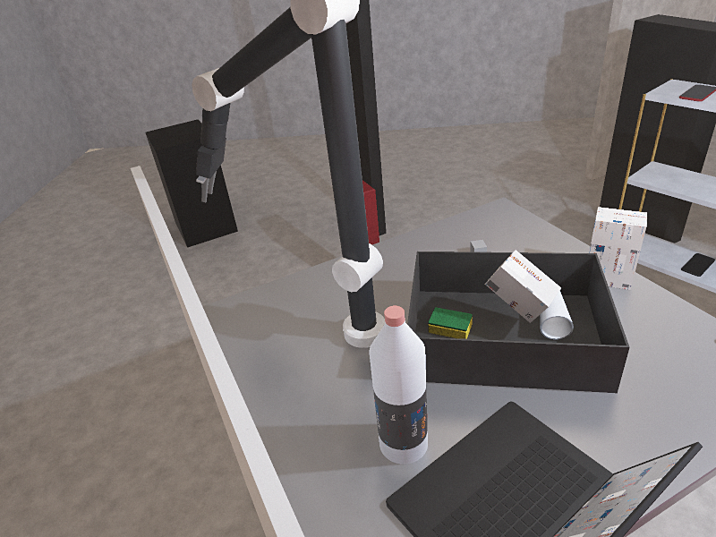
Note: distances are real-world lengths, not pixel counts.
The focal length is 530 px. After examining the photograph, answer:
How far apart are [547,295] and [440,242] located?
0.462 m

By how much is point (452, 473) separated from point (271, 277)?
6.707ft

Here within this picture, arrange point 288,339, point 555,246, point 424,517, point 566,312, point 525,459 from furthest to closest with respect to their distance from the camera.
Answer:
point 555,246
point 288,339
point 566,312
point 525,459
point 424,517

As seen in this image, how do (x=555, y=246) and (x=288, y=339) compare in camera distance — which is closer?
(x=288, y=339)

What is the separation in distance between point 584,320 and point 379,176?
72.01 inches

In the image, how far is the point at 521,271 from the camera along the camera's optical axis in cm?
110.2

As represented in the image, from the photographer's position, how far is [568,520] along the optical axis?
814 millimetres

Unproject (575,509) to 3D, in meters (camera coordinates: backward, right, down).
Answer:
(-0.831, 0.338, 0.375)

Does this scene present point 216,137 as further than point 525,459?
Yes

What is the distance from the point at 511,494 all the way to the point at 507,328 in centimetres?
41.0

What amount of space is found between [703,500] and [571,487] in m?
1.119

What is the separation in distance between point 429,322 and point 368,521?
0.455 meters

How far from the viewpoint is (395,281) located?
4.514 feet

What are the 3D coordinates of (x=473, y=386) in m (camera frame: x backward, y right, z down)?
(-1.067, 0.232, 0.235)

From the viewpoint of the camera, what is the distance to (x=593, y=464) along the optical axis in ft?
2.923

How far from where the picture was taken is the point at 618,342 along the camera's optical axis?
100.1 cm

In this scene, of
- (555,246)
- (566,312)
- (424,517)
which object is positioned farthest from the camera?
(555,246)

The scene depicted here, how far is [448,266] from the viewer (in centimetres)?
127.0

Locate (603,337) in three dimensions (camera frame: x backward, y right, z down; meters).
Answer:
(-1.106, 0.509, 0.144)

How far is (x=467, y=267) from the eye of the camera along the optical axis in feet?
4.143

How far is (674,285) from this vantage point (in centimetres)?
247.7

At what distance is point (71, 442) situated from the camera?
205.4cm
